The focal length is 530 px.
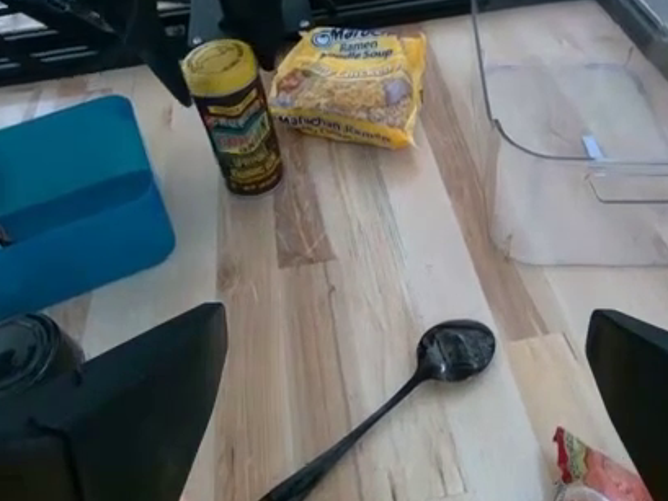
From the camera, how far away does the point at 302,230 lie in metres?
0.393

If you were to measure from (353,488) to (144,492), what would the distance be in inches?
8.83

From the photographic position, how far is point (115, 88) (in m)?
0.536

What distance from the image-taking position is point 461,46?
0.520 metres

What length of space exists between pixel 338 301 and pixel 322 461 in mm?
104

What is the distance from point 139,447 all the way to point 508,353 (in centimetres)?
27.7

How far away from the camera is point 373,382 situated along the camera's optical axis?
1.033ft

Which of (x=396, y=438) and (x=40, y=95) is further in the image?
(x=40, y=95)

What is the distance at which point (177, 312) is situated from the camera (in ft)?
1.186

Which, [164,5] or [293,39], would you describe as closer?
[293,39]

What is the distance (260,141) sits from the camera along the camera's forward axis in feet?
1.243

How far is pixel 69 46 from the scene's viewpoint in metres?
0.567

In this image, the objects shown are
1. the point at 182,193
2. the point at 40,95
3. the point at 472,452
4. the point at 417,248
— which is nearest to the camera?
the point at 472,452

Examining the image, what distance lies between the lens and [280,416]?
0.309 m

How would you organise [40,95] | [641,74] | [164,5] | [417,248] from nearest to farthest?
[417,248] → [641,74] → [40,95] → [164,5]

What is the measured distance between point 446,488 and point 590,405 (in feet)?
0.309

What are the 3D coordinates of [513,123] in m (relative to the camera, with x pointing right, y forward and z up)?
(0.153, 0.442, 0.108)

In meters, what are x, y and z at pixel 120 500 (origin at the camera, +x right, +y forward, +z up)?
(-0.028, 0.072, -0.033)

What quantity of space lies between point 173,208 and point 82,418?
0.375 metres

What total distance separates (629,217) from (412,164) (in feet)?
0.568

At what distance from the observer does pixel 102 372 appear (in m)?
0.075

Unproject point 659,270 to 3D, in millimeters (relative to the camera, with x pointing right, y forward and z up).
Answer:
(215, 339, -13)

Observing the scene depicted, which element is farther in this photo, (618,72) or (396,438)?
(618,72)
